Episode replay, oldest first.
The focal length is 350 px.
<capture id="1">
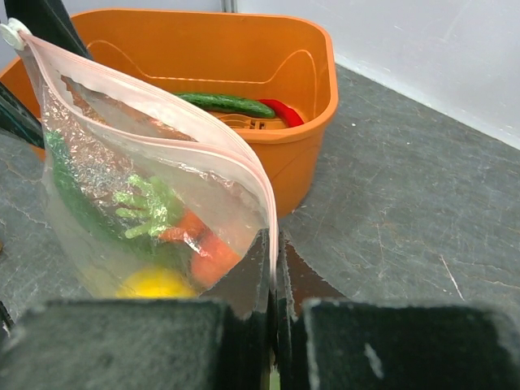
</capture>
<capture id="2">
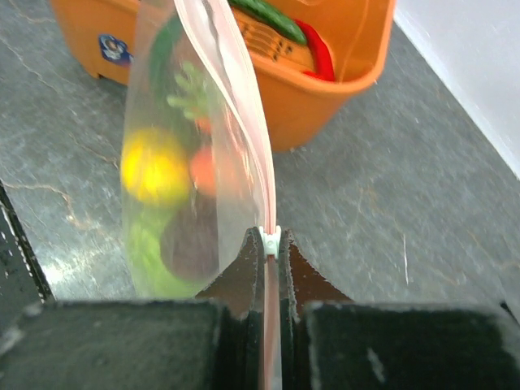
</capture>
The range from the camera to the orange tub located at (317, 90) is 32.8 cm.
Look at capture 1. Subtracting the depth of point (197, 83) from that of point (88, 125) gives -42.6 cm.
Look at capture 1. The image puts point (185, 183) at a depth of 15.7 cm.
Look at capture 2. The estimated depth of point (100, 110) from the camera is 44.6 cm.
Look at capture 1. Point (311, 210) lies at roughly 48.8 cm from the camera.
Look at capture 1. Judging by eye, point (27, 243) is 45.8 cm from the camera.
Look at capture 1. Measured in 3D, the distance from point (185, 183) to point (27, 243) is 40.4 cm.
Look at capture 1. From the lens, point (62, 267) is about 43.5 cm away.
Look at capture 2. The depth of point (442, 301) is 46.5 cm.
